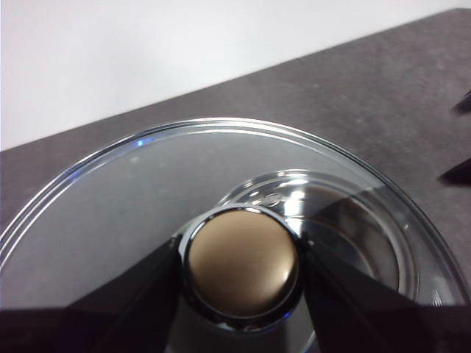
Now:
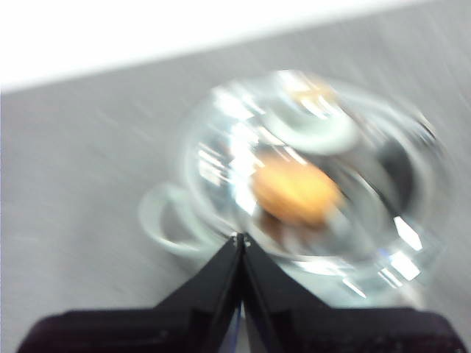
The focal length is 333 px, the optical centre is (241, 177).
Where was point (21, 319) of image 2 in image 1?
out of view
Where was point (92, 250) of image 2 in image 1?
hidden
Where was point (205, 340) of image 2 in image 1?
on the gripper
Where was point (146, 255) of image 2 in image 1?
hidden
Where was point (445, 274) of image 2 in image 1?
hidden
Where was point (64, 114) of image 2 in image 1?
hidden
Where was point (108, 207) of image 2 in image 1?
hidden
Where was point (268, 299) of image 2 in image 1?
on the gripper
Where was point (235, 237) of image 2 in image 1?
on the gripper
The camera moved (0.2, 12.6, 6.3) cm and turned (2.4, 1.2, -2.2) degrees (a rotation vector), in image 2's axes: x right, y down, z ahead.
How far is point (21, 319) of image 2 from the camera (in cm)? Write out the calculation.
In image 1: out of view, so can't triangulate
Estimated depth ≈ 34.6 cm
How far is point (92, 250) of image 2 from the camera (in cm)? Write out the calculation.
In image 1: hidden, so can't triangulate
Estimated depth ≈ 40.0 cm
